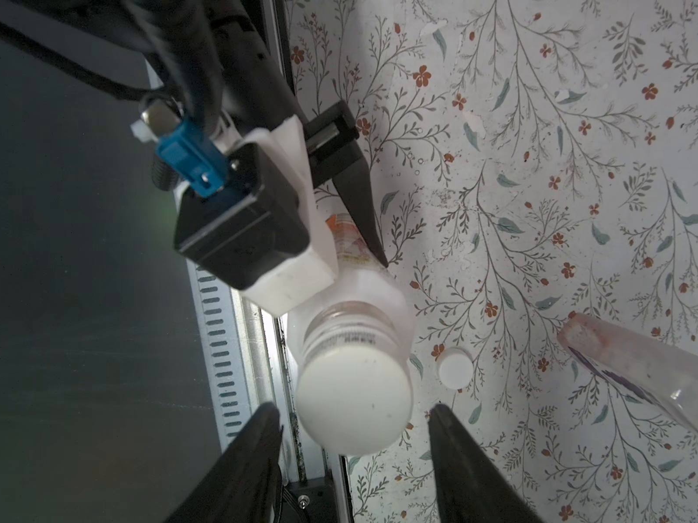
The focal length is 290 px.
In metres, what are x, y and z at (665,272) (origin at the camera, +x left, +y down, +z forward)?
(-0.364, 0.012, 0.329)

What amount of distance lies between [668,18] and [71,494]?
816 millimetres

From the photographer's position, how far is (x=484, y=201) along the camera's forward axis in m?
0.315

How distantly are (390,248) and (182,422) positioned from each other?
296mm

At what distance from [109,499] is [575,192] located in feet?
2.021

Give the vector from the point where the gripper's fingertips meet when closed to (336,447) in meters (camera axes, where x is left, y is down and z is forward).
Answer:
(0.007, 0.010, 0.005)

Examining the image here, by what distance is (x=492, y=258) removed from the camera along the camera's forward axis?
322mm

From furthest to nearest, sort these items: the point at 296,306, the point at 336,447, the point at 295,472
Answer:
the point at 295,472
the point at 296,306
the point at 336,447

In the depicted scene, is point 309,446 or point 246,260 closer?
point 246,260

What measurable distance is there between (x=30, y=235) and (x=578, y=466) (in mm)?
661

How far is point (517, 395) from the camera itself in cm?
34.0

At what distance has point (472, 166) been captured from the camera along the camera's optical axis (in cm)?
31.1

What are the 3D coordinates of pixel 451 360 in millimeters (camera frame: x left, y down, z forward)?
(-113, 101, 323)

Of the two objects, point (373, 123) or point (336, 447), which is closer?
point (336, 447)

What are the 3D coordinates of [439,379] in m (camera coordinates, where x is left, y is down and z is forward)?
(-0.104, 0.126, 0.336)

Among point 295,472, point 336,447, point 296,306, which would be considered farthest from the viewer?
point 295,472

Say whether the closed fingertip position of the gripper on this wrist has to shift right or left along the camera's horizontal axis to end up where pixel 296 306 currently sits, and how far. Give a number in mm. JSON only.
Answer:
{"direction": "left", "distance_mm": 24}

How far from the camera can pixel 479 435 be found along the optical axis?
0.344m

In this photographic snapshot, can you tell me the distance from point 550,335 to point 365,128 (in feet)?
0.986

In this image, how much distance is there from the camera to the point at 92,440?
1.099 feet

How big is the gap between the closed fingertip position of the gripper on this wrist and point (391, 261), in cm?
23.4

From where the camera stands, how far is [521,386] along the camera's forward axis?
33.9 centimetres

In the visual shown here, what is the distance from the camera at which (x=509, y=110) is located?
306 mm

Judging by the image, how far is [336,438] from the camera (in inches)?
3.93

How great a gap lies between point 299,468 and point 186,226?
1.124 ft

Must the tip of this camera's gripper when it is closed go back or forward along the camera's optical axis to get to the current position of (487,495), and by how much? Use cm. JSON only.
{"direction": "back", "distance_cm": 3.3}
